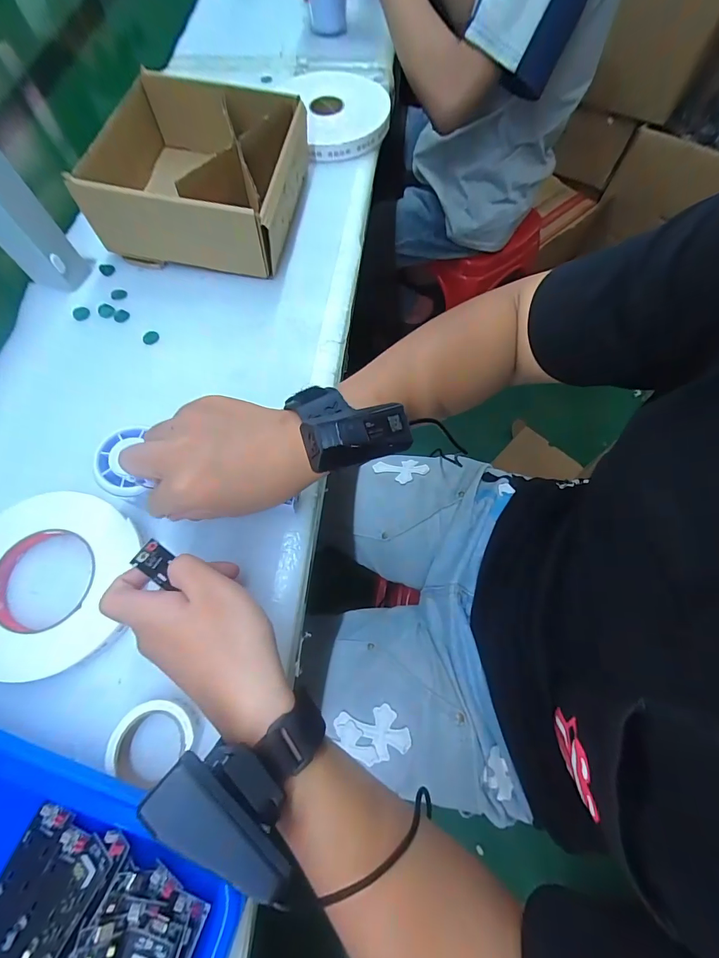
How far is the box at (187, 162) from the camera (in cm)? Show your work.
Edge pixels: (65, 174), (295, 214)
Physical size ~ 25.5 cm
Size in pixels = sqrt((295 - 65)**2 + (214 - 174)**2) = 233 px
Focal length ~ 390 px
Depth = focal length * physical size / size in pixels = 390 * 25.5 / 233 = 42.7 cm
